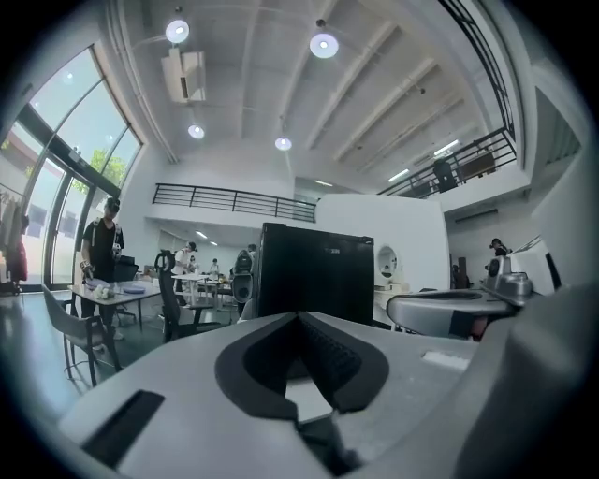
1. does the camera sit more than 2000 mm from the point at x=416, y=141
Yes.
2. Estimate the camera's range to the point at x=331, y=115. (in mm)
3682
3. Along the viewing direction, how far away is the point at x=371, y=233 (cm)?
271
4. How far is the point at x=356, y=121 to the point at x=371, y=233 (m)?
4.06
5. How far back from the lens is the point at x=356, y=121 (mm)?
3746
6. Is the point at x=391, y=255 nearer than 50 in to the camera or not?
No.
